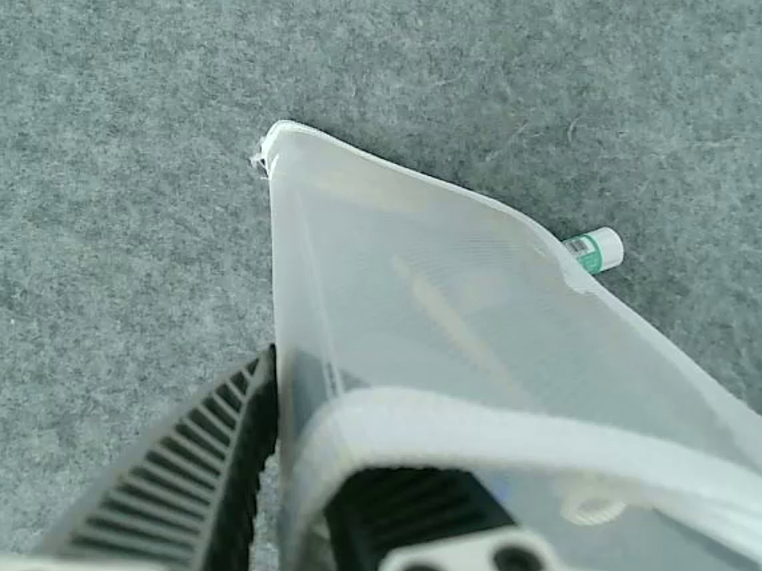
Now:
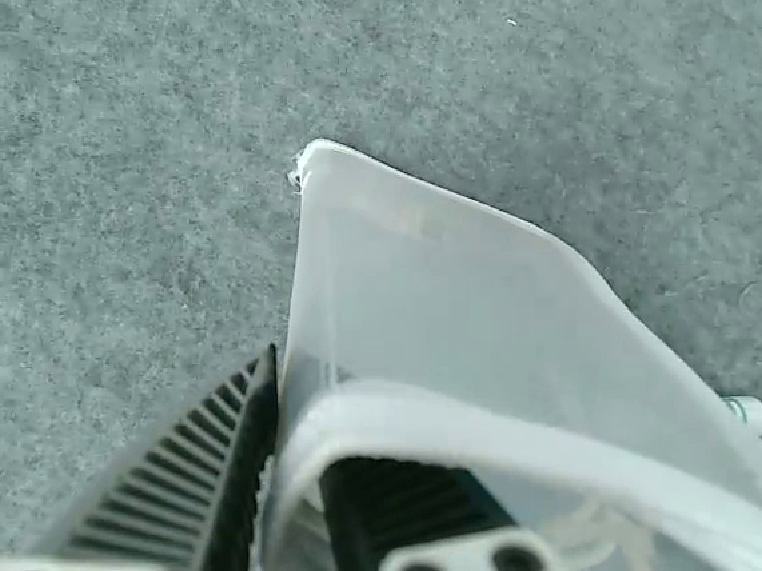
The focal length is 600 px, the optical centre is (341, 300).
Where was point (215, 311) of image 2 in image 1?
[45, 317]
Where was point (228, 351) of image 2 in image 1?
[71, 352]
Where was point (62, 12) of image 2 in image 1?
out of view
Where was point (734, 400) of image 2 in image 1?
[586, 240]
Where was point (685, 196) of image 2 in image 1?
[481, 57]
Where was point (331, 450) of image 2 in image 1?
moved
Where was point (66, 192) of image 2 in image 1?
out of view
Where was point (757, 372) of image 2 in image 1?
[604, 206]
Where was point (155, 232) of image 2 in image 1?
out of view
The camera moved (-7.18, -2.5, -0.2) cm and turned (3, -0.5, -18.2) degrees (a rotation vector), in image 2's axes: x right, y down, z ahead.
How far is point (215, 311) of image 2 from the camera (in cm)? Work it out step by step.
Match in image 1: (45, 317)
Lens distortion: small
Corrected for the turn = (45, 317) rotated by (-3, 0.5, 18.2) degrees = (56, 256)
Disparity in x = 56 - 215 = -159 px
Pixels from centre = 56 - 341 = -285 px
Depth = (focal length * move right - pixels from centre * move ahead) / disparity = (600 * (-7.18) - (-285) * (-0.2)) / (-159) = (-4308 - 57) / (-159) = -4365 / (-159) = 27.5 cm
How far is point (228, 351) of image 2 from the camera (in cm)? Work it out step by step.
Match in image 1: (71, 352)
Lens distortion: small
Corrected for the turn = (71, 352) rotated by (-3, 0.5, 18.2) degrees = (69, 297)
Disparity in x = 69 - 228 = -159 px
Pixels from centre = 69 - 341 = -272 px
Depth = (focal length * move right - pixels from centre * move ahead) / disparity = (600 * (-7.18) - (-272) * (-0.2)) / (-159) = (-4308 - 54.4) / (-159) = -4362.4 / (-159) = 27.4 cm
